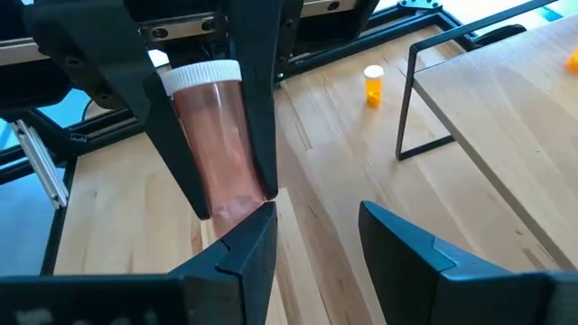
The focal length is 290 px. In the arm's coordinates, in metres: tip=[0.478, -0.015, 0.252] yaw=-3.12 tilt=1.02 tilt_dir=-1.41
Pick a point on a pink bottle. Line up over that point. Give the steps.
Pink bottle: at (217, 143)
Spot straight below the gripper: (360, 322)
Error right in the picture ~ -0.033 m
Error up in the picture ~ 0.018 m
Picture right, in the arm's axes = (cos(yaw), sin(yaw)) = (cos(-3.12), sin(-3.12)) = (-1.000, -0.022)
Picture up, in the arm's axes = (-sin(yaw), cos(yaw)) = (0.022, -1.000)
Move = error right * picture right + error up * picture up = -0.033 * (-1.000, -0.022) + 0.018 * (0.022, -1.000) = (0.033, -0.017) m
Goal = tip + move = (0.478, -0.015) + (0.033, -0.017) = (0.511, -0.032) m
Length of the move = sqrt(0.033**2 + (-0.017)**2) = 0.037 m
Lined up already (within 0.02 m)? 0.037 >= 0.02, so no
